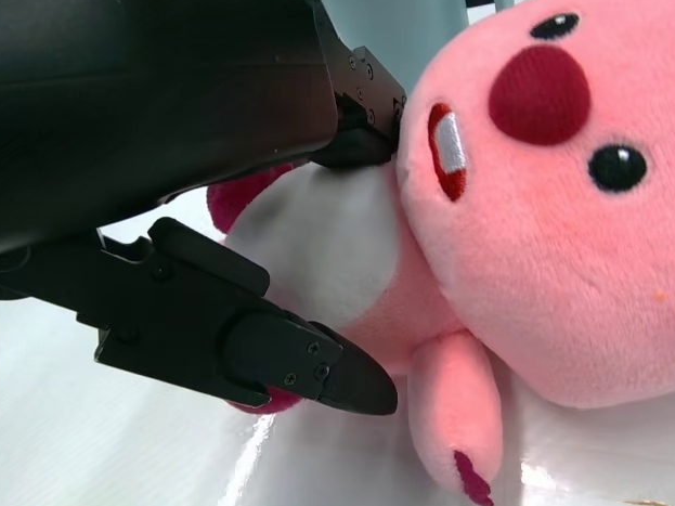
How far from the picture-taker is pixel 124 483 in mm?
180

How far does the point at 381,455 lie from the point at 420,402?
47 mm

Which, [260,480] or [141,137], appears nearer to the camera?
[141,137]

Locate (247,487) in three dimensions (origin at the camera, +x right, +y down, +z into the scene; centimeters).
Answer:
(-3.3, 8.6, 15.8)

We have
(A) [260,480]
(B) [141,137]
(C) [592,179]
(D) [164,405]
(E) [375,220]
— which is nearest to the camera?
(B) [141,137]

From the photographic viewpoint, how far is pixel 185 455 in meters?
0.178

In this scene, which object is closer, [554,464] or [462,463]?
[462,463]

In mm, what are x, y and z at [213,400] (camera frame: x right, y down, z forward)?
(-55, 66, 191)

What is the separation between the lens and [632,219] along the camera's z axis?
0.078 meters

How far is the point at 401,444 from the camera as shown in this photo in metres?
0.147

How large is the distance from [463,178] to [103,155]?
0.068m

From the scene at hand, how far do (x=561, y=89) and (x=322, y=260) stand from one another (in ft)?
0.225

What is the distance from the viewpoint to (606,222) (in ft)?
0.262

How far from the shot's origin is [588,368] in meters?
0.088

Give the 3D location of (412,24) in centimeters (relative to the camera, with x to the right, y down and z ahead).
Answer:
(4.0, -12.2, 22.6)

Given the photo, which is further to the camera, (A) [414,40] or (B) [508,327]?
(A) [414,40]

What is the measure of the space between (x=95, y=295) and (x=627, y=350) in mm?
100

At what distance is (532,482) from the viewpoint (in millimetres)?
124

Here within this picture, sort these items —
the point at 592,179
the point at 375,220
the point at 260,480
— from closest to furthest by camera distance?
the point at 592,179
the point at 375,220
the point at 260,480

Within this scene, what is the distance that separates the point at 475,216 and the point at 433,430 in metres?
0.053

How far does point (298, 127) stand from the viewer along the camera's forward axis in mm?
82

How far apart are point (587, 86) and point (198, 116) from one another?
2.80 inches

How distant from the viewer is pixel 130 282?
0.257ft
